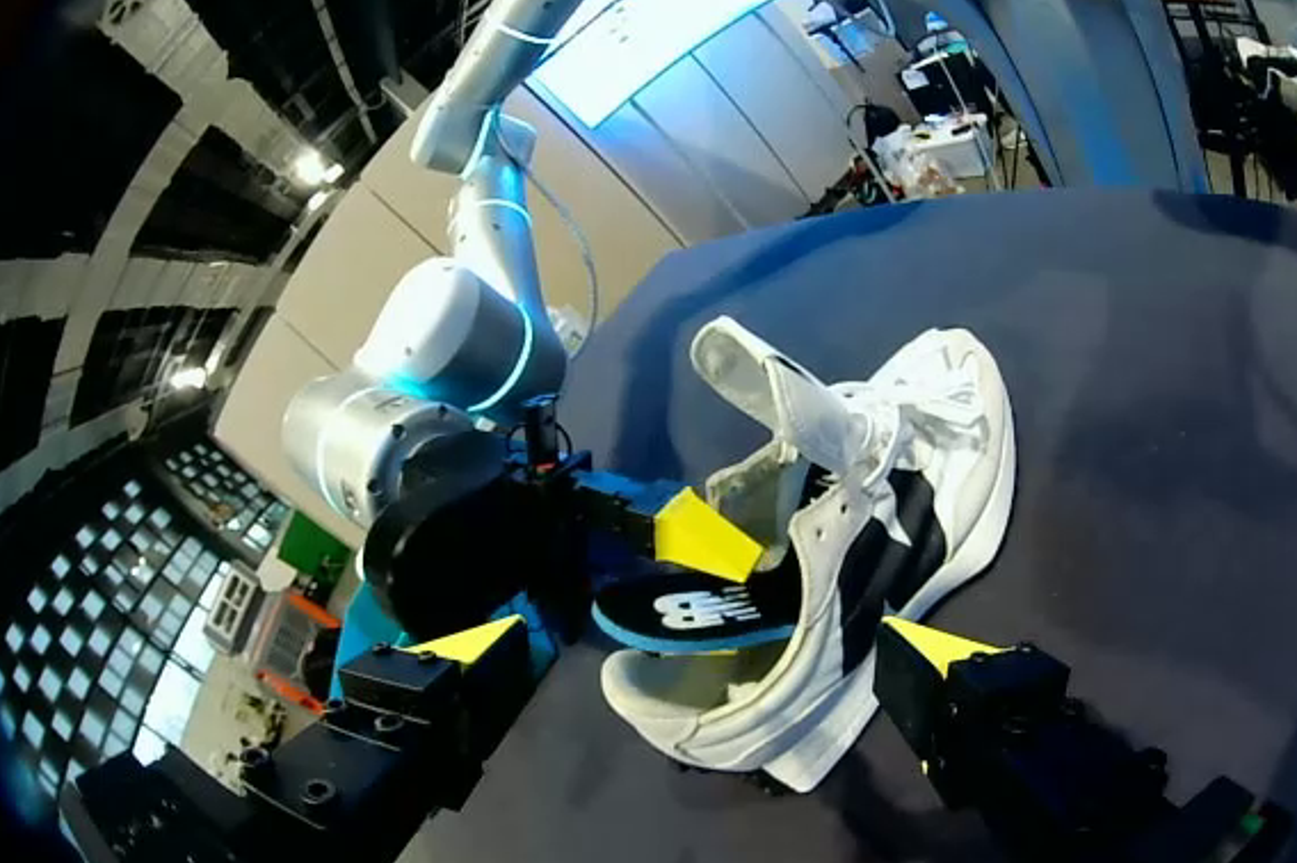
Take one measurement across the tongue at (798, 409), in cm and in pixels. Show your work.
Physical size ≈ 7.9 cm
Endpoints: (698, 332), (857, 455)
Apparent size = √((857 − 698)² + (455 − 332)²) = 201 px
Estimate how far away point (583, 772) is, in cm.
30.1
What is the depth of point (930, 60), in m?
1.66
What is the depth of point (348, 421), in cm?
24.0
